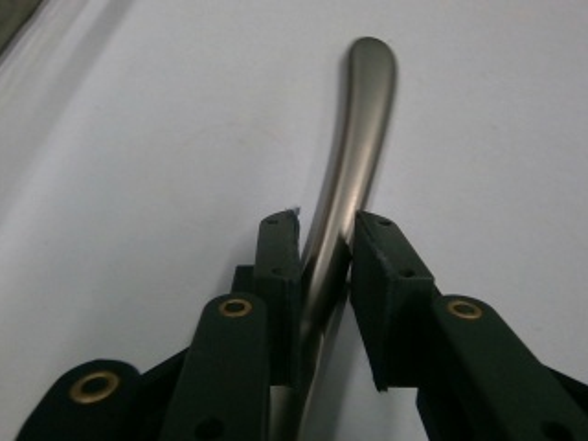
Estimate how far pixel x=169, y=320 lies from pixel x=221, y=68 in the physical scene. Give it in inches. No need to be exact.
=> 3 in
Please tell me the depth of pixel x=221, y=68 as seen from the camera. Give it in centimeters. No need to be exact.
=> 14 cm
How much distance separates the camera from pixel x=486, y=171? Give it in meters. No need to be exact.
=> 0.13 m
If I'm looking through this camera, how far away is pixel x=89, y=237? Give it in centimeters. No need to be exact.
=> 11 cm
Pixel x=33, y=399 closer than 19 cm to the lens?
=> yes
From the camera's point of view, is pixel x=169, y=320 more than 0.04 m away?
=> yes
